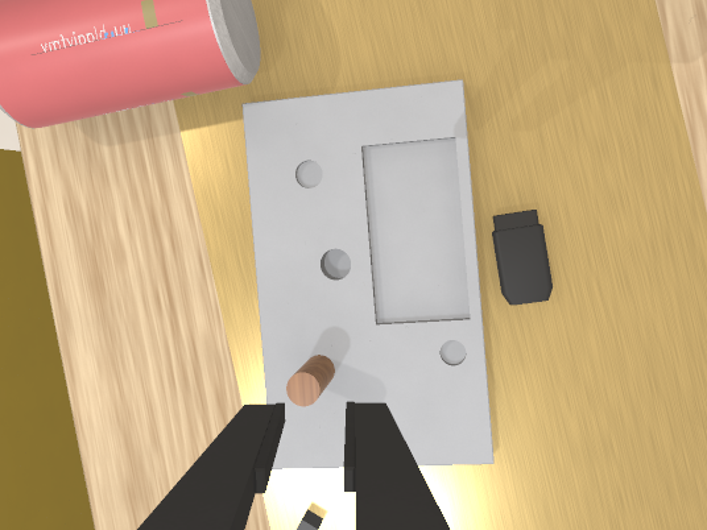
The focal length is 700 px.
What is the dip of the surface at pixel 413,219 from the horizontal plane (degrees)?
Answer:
0
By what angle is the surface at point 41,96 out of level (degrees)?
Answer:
49
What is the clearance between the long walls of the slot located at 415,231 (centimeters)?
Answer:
4.7
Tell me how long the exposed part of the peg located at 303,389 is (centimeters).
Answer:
3.7
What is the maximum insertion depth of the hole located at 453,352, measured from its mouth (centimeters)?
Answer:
0.4
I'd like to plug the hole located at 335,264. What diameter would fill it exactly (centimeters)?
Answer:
1.6
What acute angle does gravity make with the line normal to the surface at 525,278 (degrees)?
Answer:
0
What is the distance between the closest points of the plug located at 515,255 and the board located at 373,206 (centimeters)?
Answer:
0.8
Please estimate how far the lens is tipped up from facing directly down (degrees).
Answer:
10
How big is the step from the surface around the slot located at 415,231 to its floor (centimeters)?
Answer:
0.6
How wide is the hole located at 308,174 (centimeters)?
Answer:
1.4
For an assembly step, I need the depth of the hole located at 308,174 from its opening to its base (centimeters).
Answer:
0.4
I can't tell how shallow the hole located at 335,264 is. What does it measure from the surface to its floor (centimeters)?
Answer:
1.0
